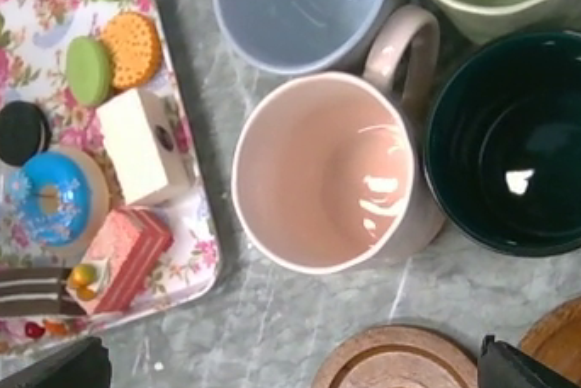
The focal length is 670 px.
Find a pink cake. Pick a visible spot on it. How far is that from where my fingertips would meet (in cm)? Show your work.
Where the fingertips would meet: at (292, 353), depth ~ 14.9 cm
Pink cake: at (128, 247), depth ~ 40.2 cm
Ahead = object depth - fingertip depth = 40.2 - 14.9 = 25.3 cm
Right of the fingertips ~ -10.8 cm
Down from the fingertips ~ -3.2 cm
Total distance = sqrt(ahead**2 + right**2 + down**2) = sqrt(25.3**2 + (-10.8)**2 + (-3.2)**2) = 27.7 cm
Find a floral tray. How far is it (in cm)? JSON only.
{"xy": [7, 31], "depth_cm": 48.4}
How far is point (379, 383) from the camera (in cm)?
36.8
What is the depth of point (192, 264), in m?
0.423
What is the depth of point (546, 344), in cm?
32.8
